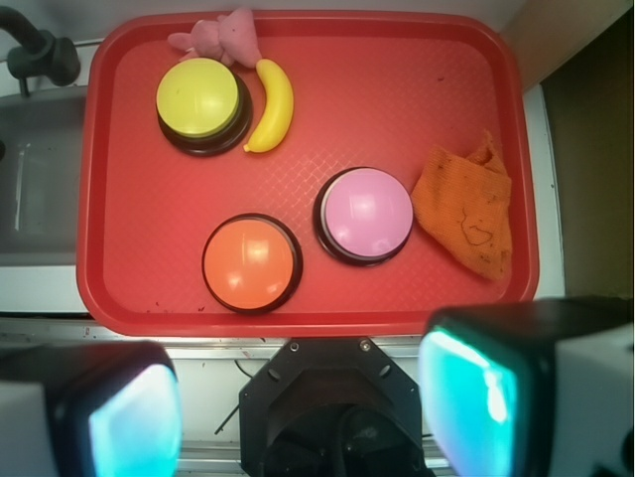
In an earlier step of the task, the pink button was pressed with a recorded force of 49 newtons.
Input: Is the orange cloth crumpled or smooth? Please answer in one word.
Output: Crumpled
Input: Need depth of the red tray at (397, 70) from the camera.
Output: Approx. 314 millimeters.
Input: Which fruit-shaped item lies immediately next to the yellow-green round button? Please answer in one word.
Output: Banana
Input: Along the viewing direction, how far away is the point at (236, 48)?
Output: Approx. 298 millimeters.
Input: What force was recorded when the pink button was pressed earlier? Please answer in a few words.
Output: 49 newtons
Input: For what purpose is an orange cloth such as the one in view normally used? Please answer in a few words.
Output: Wiping surfaces clean
